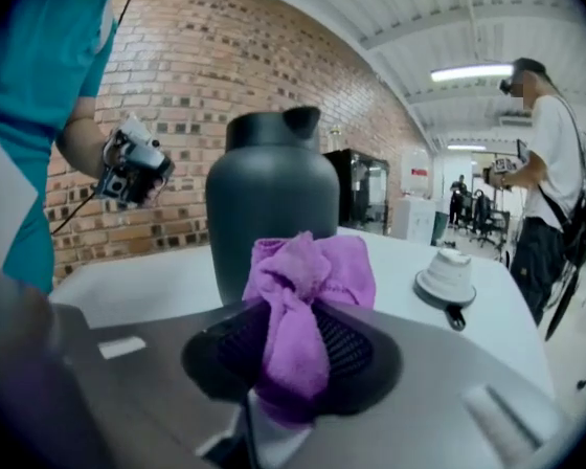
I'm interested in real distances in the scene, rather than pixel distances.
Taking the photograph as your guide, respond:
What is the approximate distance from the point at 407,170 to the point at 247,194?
1598 mm

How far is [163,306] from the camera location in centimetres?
16.9

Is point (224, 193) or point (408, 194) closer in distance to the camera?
point (224, 193)

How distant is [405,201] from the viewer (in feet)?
3.970

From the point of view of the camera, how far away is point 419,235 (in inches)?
47.25

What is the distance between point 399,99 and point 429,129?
252.1 centimetres

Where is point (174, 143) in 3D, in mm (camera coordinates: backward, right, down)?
(-492, -482, -358)

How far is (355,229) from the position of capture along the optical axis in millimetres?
613

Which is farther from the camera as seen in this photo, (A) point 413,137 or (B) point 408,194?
(A) point 413,137

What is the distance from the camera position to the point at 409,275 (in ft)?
0.771

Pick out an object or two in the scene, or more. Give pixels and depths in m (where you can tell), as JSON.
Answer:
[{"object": "person", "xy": [549, 172]}, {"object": "cloth", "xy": [301, 307], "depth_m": 0.098}]

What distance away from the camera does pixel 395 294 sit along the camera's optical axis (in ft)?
0.633

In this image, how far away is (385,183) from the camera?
718 millimetres

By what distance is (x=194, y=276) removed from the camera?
247mm

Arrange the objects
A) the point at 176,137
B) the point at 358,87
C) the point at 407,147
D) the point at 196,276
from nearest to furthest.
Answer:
the point at 196,276 → the point at 176,137 → the point at 358,87 → the point at 407,147

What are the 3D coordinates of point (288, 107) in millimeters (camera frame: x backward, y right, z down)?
(-745, -28, -723)

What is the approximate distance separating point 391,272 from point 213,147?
766mm

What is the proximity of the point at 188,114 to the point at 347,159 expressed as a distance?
680mm
